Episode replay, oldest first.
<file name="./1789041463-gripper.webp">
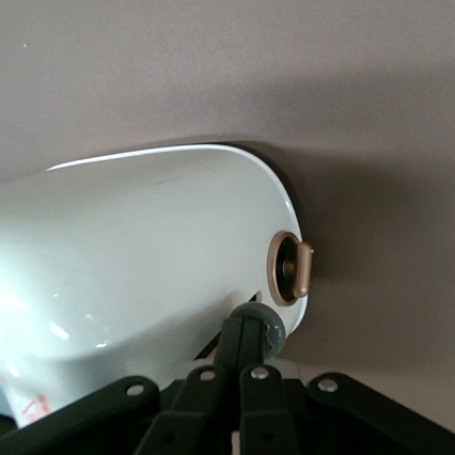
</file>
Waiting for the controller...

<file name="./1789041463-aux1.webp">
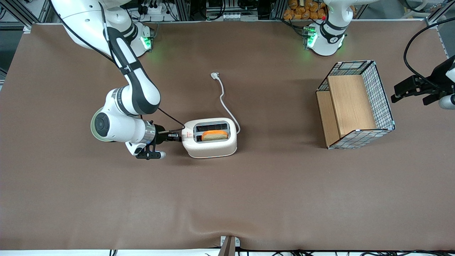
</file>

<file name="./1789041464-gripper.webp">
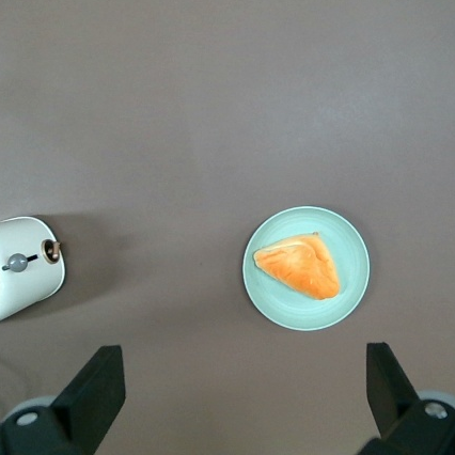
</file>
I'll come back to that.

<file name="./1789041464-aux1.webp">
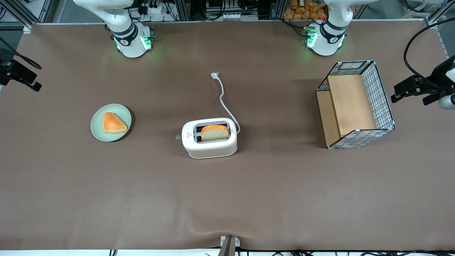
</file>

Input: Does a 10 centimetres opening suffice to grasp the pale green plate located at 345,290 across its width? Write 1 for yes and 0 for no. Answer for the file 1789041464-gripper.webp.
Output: 0
